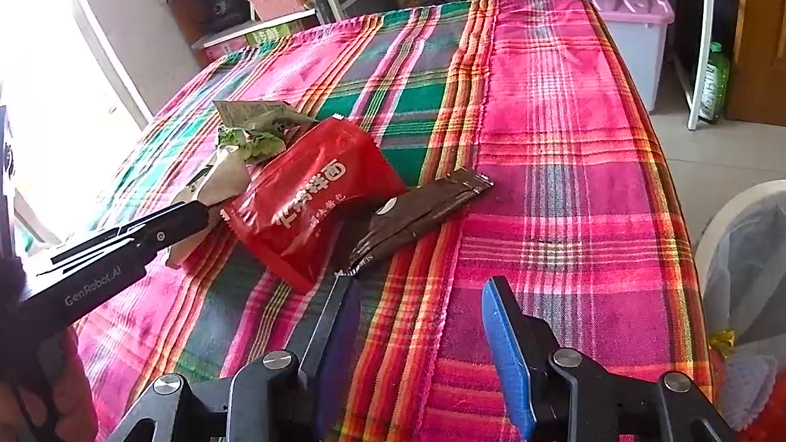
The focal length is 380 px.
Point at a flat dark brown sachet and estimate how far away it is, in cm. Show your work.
Location: (421, 211)
Endpoints: (351, 252), (481, 173)
Size in pixels = √((481 - 351)² + (252 - 173)²) = 152 px
Physical size ≈ 8.1 cm
Distance = focal length × physical size / size in pixels = 380 × 8.1 / 152 = 20.2 cm
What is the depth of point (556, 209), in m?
0.179
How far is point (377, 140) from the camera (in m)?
0.259
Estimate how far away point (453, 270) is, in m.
0.169
